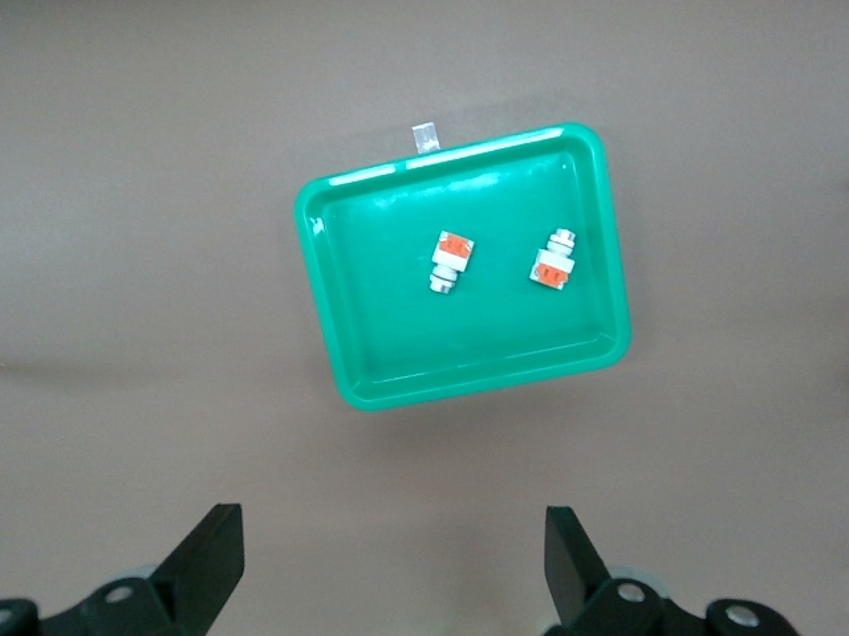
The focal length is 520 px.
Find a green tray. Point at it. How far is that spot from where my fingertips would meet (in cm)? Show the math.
Where the fingertips would meet: pixel (396, 517), depth ≈ 16.4 cm
Green tray: pixel (407, 343), depth ≈ 60.3 cm
Forward = object depth − fingertip depth = 60.3 − 16.4 = 43.9 cm
Right of the fingertips ≈ -1.4 cm
Down from the fingertips ≈ -3.9 cm
Straight-line distance = √(forward² + right² + down²) = √(43.9² + (-1.4)² + (-3.9)²) = 44.1 cm
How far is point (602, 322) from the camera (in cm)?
58.2
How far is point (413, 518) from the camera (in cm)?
65.6
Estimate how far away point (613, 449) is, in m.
0.622
